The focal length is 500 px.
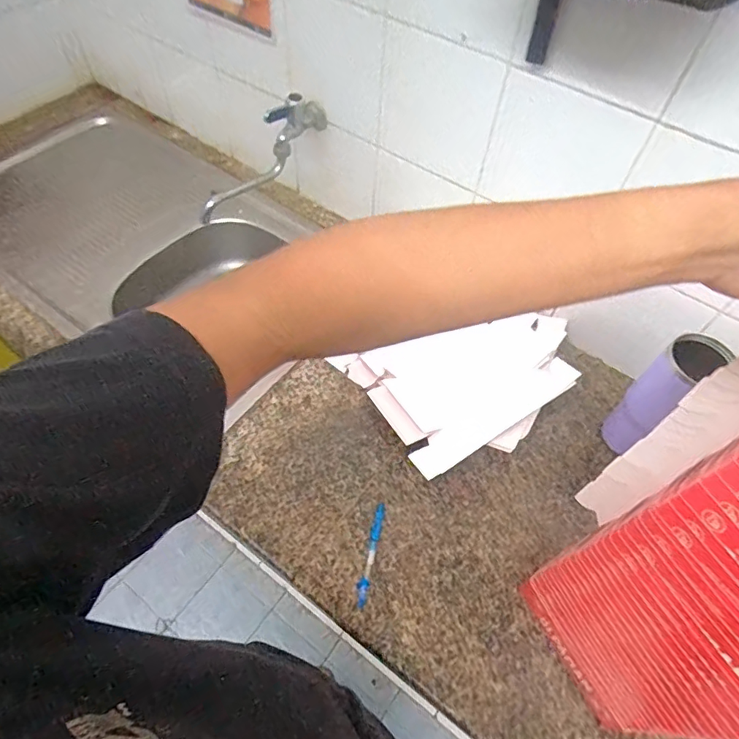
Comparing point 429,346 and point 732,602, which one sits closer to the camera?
point 732,602

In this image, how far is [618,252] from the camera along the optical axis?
0.237 m

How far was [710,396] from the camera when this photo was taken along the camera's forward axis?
43.0cm

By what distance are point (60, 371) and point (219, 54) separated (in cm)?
100.8

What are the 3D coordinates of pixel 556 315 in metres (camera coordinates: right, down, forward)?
(0.311, -0.090, 0.832)

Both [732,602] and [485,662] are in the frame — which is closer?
[732,602]

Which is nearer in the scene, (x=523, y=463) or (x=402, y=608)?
(x=402, y=608)

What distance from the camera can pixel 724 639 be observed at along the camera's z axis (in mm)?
367

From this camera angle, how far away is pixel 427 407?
75.3cm

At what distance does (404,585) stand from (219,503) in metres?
0.278

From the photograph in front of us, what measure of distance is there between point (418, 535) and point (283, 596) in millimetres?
829

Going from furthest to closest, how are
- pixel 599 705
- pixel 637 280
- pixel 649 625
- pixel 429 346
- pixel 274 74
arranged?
pixel 274 74 > pixel 429 346 > pixel 599 705 > pixel 649 625 > pixel 637 280

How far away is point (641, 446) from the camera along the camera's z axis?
20.38 inches

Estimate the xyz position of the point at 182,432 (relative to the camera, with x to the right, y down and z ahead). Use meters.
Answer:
(-0.097, 0.033, 0.262)

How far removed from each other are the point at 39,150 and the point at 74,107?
192 millimetres

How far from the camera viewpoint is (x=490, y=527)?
0.698m

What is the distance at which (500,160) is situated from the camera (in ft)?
2.263

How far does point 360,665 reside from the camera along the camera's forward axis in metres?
1.262

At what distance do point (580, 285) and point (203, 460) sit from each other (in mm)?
221

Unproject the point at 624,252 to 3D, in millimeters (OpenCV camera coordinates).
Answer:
(121, -55, 237)

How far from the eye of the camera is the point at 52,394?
0.699ft

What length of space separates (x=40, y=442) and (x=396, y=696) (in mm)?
1288

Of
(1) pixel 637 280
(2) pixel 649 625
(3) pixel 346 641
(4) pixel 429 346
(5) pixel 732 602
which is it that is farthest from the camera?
(3) pixel 346 641
